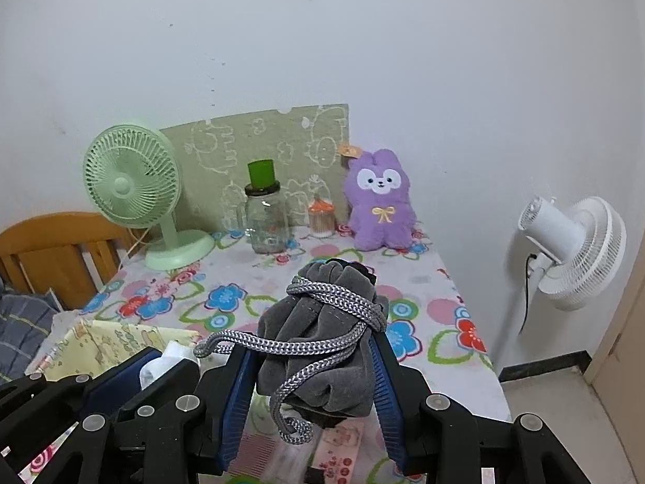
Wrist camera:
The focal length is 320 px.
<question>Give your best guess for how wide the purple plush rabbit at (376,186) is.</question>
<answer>Approx. 0.121 m</answer>
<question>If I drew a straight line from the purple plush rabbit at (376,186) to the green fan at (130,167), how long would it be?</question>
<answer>Approx. 0.475 m</answer>
